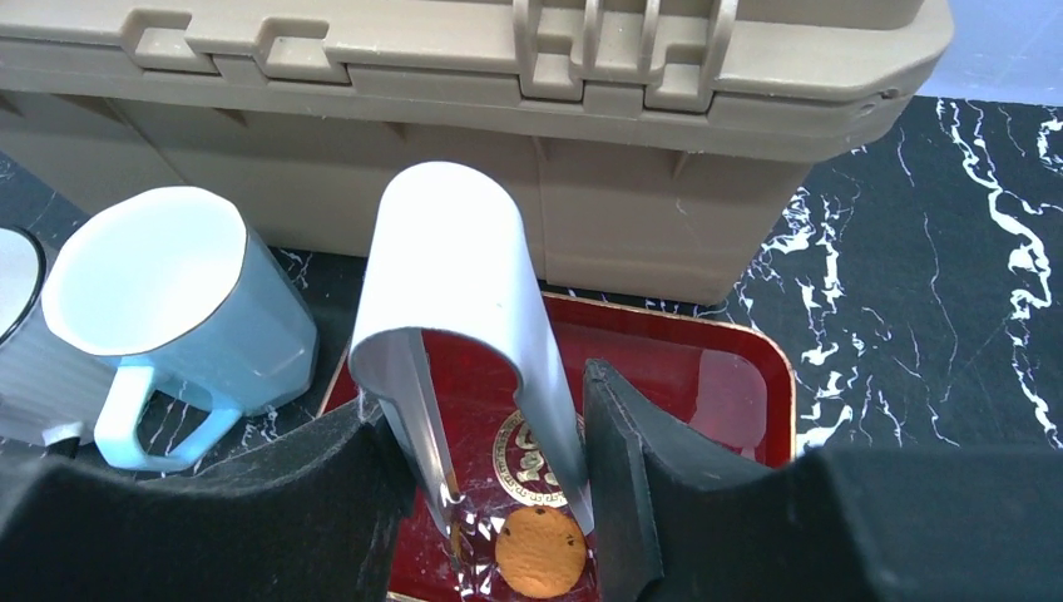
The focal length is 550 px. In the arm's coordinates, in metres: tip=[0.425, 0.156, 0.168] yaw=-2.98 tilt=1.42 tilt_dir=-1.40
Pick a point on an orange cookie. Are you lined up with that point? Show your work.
Orange cookie: pixel (540, 548)
Where the gripper would land if lowered straight down: (503, 370)
Offset right in the picture ≈ 0.003 m
Offset up in the picture ≈ -0.028 m
Picture right, in the arm's axes = (cos(yaw), sin(yaw)) = (cos(-2.98), sin(-2.98)) = (-0.987, -0.161)
Picture up, in the arm's axes = (-sin(yaw), cos(yaw)) = (0.161, -0.987)
Move = offset right × picture right + offset up × picture up = 0.003 × (-0.987, -0.161) + (-0.028) × (0.161, -0.987) = (-0.007, 0.027) m
New position = tip + move = (0.425, 0.156) + (-0.007, 0.027) = (0.418, 0.183) m
Distance to move = √((-0.007)² + 0.027²) = 0.028 m
Lined up (within 0.02 m)? 0.028 ≥ 0.02, so no
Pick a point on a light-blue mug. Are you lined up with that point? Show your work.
Light-blue mug: pixel (171, 300)
Where the gripper would land if lowered straight down: (503, 370)
Offset right in the picture ≈ -0.139 m
Offset up in the picture ≈ 0.053 m
Picture right, in the arm's axes = (cos(yaw), sin(yaw)) = (cos(-2.98), sin(-2.98)) = (-0.987, -0.161)
Picture up, in the arm's axes = (-sin(yaw), cos(yaw)) = (0.161, -0.987)
Move = offset right × picture right + offset up × picture up = -0.139 × (-0.987, -0.161) + 0.053 × (0.161, -0.987) = (0.146, -0.030) m
New position = tip + move = (0.425, 0.156) + (0.146, -0.030) = (0.571, 0.126) m
Distance to move = √(0.146² + (-0.030)²) = 0.149 m
Lined up (within 0.02 m)? 0.149 ≥ 0.02, so no
